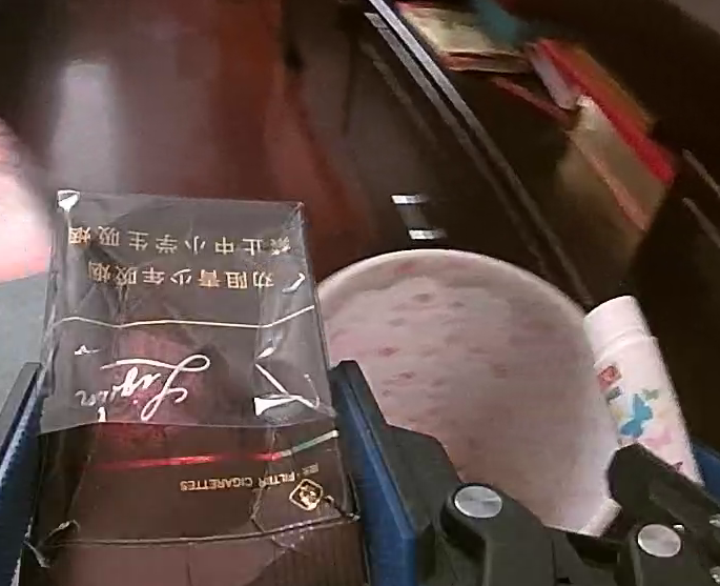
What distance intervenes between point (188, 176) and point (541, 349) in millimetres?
875

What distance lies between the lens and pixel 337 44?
1025 mm

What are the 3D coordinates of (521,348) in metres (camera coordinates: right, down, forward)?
(0.117, 0.041, 0.452)

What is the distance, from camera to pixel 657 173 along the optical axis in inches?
19.61

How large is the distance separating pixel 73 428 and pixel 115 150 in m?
1.18

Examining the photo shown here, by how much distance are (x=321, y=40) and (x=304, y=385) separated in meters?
1.12

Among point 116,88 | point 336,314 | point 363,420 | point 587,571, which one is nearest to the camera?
point 587,571

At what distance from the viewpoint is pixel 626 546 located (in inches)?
3.05

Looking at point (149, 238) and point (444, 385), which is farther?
point (444, 385)

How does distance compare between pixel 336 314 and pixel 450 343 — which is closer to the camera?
pixel 336 314

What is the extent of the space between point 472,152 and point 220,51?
3.313 feet

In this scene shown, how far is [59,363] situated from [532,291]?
0.36m

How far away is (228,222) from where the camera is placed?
117mm

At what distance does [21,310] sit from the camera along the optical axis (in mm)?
235

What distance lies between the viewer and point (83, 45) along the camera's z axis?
4.573 ft

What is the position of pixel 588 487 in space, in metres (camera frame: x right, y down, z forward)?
(0.146, 0.120, 0.371)

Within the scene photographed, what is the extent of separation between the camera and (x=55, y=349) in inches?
3.90

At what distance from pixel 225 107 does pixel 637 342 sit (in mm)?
1240

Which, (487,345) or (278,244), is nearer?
(278,244)

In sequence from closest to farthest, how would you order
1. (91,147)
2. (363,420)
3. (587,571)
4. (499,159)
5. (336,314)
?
(587,571)
(363,420)
(336,314)
(499,159)
(91,147)

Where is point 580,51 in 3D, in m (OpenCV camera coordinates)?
(0.232, -0.227, 0.588)

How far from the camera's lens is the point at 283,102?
135.0cm

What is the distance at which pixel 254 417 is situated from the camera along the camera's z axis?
0.335 ft
